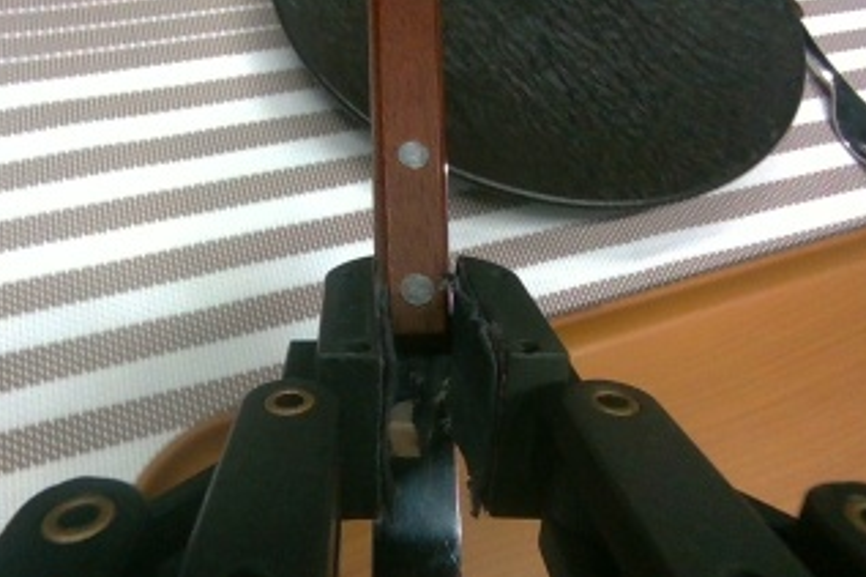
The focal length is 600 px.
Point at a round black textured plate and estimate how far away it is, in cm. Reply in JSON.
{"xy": [624, 64], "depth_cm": 23.3}
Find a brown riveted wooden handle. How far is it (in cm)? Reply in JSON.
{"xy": [411, 192], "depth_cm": 9.6}
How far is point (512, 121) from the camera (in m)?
0.21
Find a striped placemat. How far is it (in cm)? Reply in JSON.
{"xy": [140, 200], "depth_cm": 19.3}
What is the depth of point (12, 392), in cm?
16.3
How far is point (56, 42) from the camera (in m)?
0.22
